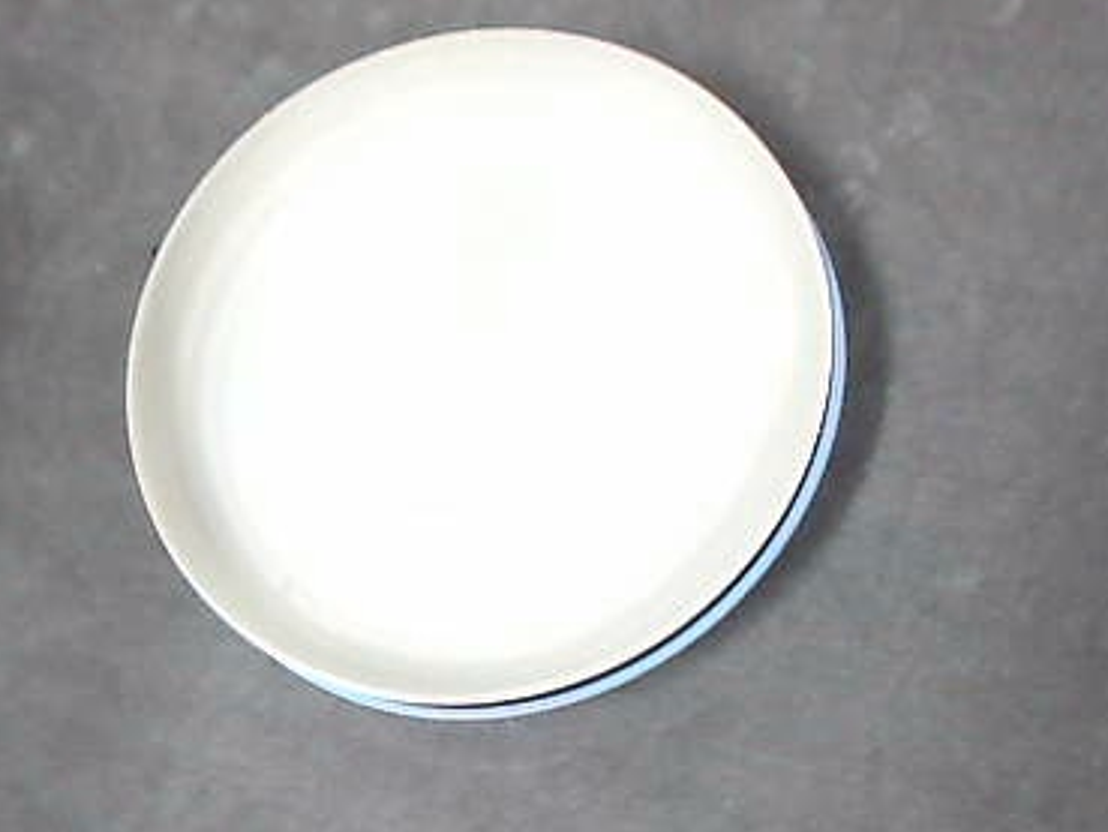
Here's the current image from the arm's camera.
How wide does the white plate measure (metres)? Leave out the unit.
0.205
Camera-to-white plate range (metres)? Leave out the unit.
0.413
